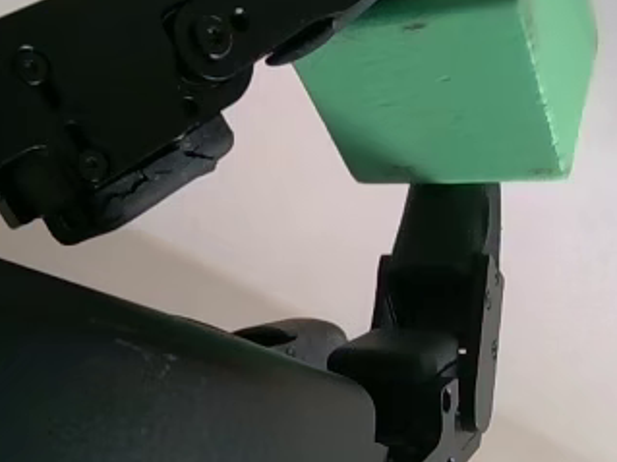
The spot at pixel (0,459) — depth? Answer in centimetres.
5.8 centimetres or so.

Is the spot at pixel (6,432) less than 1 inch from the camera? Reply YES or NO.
NO

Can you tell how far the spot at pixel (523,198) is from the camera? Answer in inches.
13.8 inches from the camera.

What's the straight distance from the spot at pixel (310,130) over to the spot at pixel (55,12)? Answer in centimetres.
That's roughly 30.1 centimetres.

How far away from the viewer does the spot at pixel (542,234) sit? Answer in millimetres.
About 372 millimetres from the camera.

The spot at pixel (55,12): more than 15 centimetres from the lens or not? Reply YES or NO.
NO

